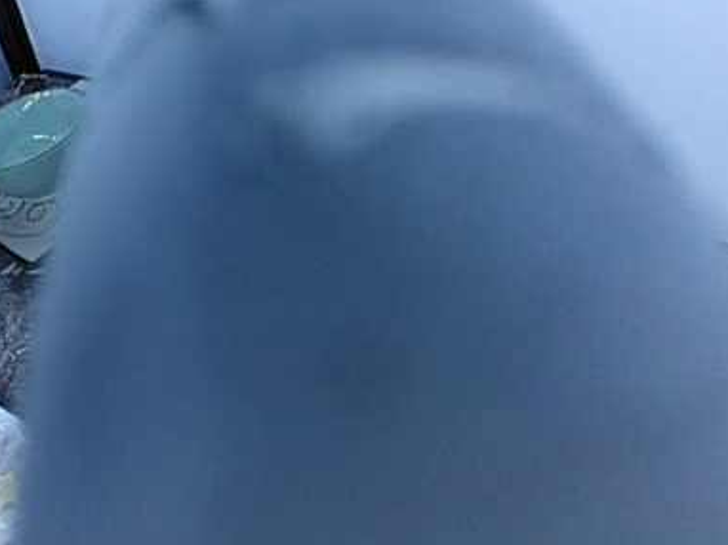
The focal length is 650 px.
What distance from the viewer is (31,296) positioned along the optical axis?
0.445 meters

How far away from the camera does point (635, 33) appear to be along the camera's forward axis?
391 millimetres

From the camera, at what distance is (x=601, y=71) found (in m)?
0.423

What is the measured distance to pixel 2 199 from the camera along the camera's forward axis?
514 millimetres

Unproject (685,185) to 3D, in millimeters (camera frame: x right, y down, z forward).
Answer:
(240, -64, 446)

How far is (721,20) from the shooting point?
0.354 meters

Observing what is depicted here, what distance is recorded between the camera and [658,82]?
1.335ft

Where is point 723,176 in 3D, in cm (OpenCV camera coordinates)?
(26.2, -6.9, 42.5)

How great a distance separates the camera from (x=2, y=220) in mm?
490

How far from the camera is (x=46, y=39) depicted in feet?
2.295

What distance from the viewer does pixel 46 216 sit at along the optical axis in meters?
0.491
